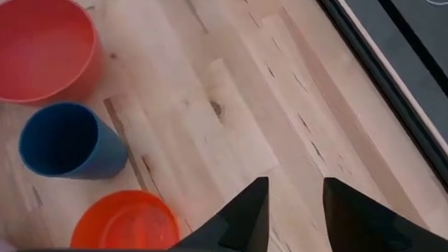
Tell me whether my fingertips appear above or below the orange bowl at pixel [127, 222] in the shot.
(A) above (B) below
A

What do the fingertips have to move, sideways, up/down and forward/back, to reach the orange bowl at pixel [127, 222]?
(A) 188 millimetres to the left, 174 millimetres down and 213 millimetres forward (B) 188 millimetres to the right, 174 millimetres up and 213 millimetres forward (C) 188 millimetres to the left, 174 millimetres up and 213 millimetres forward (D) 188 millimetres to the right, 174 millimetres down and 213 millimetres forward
A

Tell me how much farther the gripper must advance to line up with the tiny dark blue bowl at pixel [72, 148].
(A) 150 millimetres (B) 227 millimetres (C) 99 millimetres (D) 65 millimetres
B

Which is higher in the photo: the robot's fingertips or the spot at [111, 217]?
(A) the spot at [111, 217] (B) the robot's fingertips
B

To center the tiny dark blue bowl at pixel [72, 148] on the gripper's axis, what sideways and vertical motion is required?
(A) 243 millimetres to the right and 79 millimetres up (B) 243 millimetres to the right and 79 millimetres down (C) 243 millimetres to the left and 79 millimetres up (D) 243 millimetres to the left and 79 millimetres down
D

